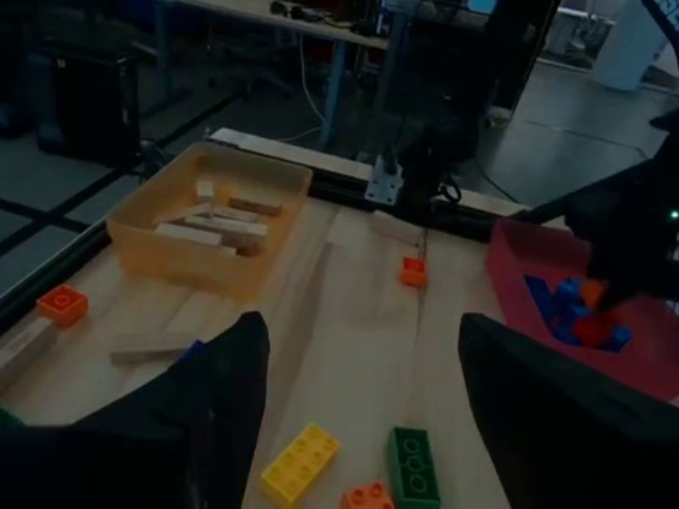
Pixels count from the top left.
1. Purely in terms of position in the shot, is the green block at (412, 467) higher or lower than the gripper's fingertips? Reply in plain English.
The green block at (412, 467) is lower in the shot.
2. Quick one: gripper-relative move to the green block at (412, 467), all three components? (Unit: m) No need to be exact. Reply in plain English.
Estimate: 0.06 m to the right, 0.23 m down and 0.20 m forward.
